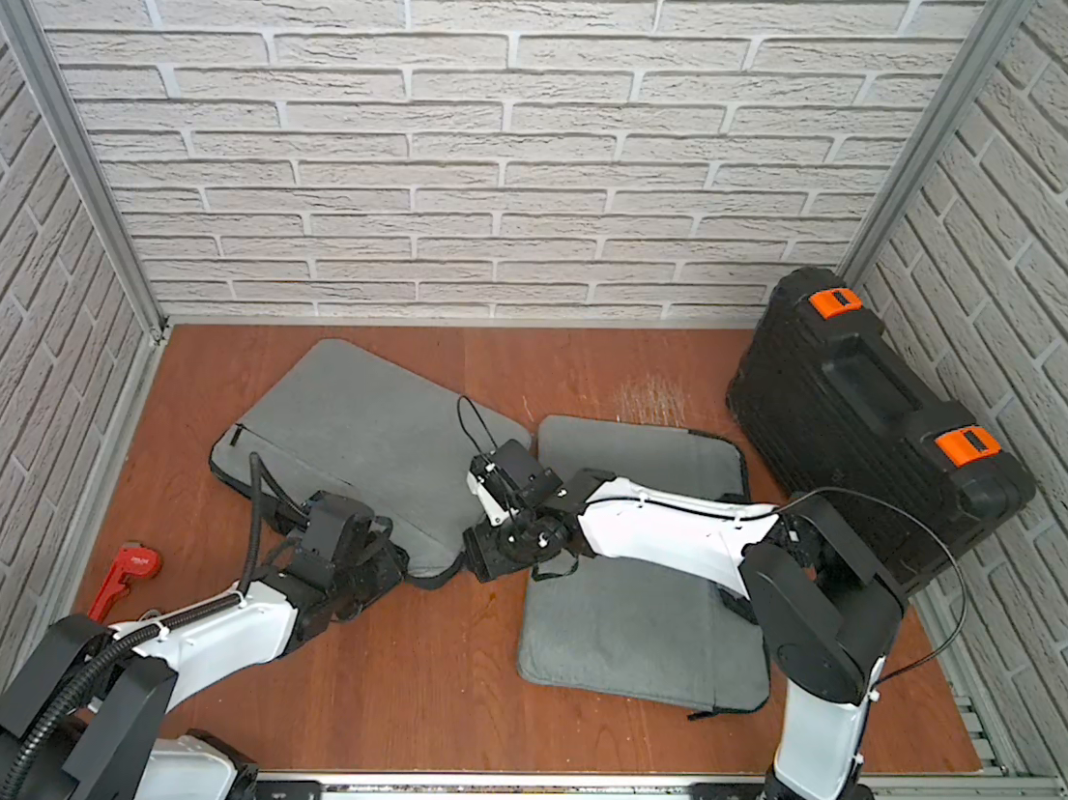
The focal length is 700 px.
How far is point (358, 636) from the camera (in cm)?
88.7
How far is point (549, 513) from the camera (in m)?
0.677
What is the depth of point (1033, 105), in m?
0.817
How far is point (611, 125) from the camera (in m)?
0.988
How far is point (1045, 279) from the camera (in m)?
0.795
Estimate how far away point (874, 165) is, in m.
1.039
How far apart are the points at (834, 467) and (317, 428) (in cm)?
70.1
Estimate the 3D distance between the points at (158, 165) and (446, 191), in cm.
42.8
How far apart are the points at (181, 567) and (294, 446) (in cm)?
22.1
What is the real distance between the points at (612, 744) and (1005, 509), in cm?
48.3
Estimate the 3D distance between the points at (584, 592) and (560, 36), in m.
0.707
